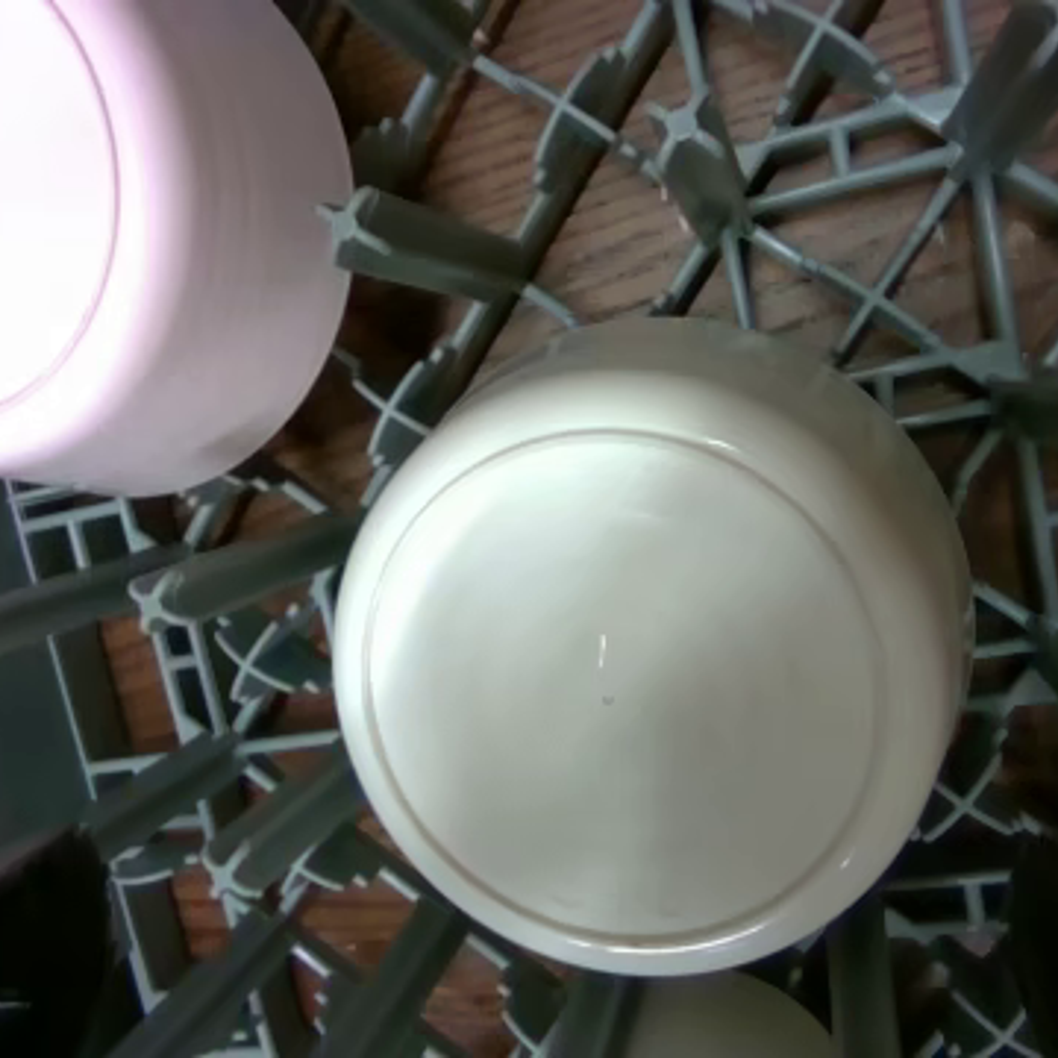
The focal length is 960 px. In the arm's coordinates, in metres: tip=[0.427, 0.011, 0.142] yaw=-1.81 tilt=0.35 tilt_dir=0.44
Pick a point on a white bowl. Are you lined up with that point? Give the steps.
White bowl: at (656, 633)
Going straight down, the gripper lands at: (634, 706)
Gap right in the picture ≈ 0.003 m
Gap up in the picture ≈ 0.012 m
Picture right, in the arm's axes = (cos(yaw), sin(yaw)) = (cos(-1.81), sin(-1.81)) = (-0.237, -0.972)
Picture up, in the arm's axes = (-sin(yaw), cos(yaw)) = (0.972, -0.237)
Move = gap right × picture right + gap up × picture up = 0.003 × (-0.237, -0.972) + 0.012 × (0.972, -0.237) = (0.011, -0.006) m
Target = tip + move = (0.427, 0.011) + (0.011, -0.006) = (0.438, 0.005) m
Distance to move = √(0.011² + (-0.006)²) = 0.013 m
Lined up (within 0.02 m)? 0.013 < 0.02, so yes
